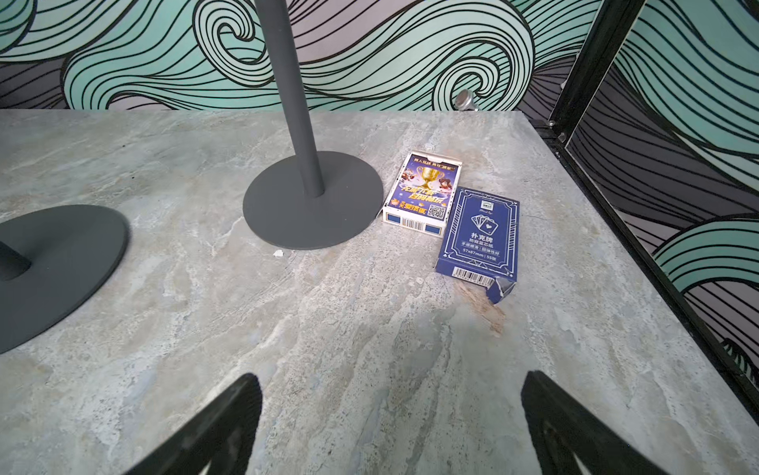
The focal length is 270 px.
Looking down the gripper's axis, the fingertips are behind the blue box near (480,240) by 14 cm.
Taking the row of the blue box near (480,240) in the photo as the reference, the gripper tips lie below it.
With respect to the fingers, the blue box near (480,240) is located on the right.
